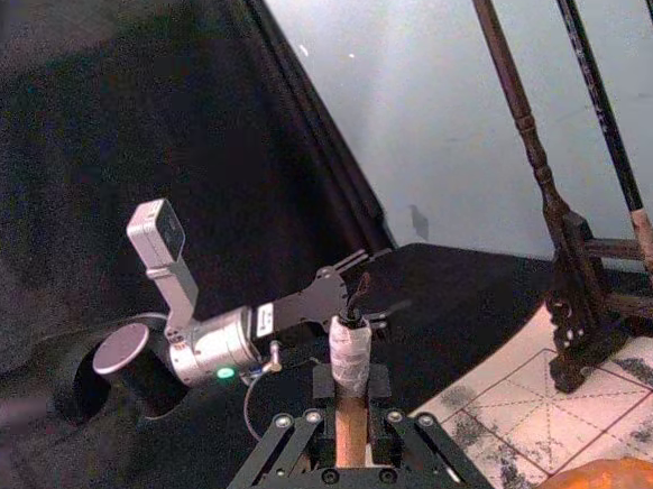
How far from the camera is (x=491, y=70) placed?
0.482 metres

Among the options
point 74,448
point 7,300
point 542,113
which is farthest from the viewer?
point 74,448

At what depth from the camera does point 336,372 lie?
0.473 ft

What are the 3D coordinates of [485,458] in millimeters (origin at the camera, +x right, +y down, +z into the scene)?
(117, 158, 326)

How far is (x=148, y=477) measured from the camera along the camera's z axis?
56.2 cm

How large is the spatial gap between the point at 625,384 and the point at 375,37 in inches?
21.30

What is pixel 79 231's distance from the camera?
0.866 m

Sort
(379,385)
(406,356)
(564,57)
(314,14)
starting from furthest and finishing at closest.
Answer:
(314,14)
(406,356)
(564,57)
(379,385)

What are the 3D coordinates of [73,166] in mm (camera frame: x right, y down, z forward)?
(-491, -152, 854)

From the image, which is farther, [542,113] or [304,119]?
[304,119]

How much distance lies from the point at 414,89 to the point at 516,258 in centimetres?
27.9

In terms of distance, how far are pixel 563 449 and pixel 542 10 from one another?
364mm

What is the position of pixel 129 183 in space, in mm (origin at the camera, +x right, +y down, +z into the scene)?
(-393, -122, 881)

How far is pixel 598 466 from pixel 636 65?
0.299 meters

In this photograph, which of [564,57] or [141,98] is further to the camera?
[141,98]

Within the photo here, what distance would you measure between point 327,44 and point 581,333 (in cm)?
64.2

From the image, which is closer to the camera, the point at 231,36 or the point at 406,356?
the point at 406,356

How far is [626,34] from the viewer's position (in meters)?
0.338

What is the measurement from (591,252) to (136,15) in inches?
35.85

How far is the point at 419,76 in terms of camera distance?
605 mm

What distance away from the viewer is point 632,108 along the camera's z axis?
36.3 cm

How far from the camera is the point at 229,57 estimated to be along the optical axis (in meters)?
0.909

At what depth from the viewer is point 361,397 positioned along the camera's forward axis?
0.148 m
